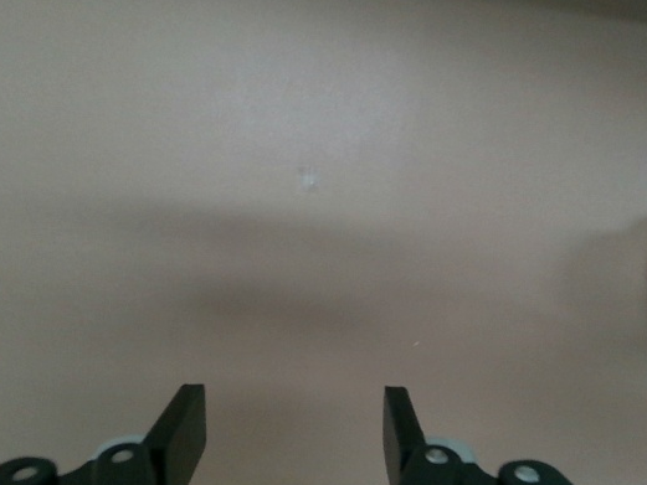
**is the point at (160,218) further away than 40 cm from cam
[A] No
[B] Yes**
[B] Yes

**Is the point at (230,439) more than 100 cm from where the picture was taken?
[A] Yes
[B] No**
[B] No

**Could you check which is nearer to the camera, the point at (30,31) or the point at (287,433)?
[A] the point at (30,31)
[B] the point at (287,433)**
[A] the point at (30,31)

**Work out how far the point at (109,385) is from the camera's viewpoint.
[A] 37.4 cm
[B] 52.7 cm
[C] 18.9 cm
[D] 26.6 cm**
[B] 52.7 cm

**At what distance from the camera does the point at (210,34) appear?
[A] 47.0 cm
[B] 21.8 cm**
[A] 47.0 cm

